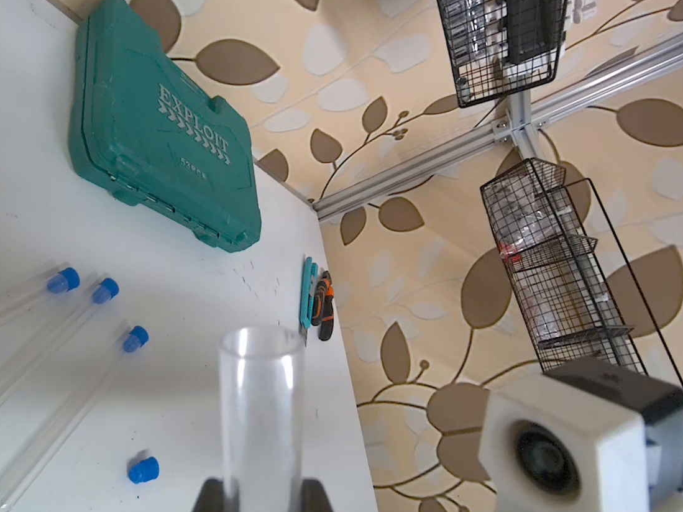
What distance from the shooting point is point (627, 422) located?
0.428 ft

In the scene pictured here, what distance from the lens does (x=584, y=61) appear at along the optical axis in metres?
0.77

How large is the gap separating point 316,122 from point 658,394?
63.2 cm

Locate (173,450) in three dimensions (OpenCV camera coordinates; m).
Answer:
(-0.151, 0.163, 0.348)

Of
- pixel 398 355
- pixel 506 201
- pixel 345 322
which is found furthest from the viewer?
pixel 345 322

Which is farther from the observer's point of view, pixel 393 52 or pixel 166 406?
pixel 393 52

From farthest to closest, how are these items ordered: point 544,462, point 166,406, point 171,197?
point 171,197 → point 166,406 → point 544,462

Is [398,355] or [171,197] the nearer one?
[171,197]

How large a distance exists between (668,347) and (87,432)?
77.5 cm

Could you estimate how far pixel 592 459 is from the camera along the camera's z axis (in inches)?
4.89

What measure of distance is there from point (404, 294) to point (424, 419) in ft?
0.73

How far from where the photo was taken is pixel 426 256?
874 mm

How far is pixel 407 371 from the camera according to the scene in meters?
0.83

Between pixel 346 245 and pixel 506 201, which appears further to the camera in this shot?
pixel 346 245

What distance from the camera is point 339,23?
1.806 feet

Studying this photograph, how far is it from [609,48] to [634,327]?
0.41 meters

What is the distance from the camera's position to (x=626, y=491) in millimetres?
128

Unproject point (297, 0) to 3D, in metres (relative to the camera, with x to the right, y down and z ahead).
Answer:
(-0.056, -0.285, 0.503)

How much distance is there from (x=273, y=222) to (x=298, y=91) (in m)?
0.20

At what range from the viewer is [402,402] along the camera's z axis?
820mm

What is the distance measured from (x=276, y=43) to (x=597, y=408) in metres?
0.54

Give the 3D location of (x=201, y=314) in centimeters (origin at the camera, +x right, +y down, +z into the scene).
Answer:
(-15.8, 6.2, 44.3)

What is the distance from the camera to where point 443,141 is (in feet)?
2.87
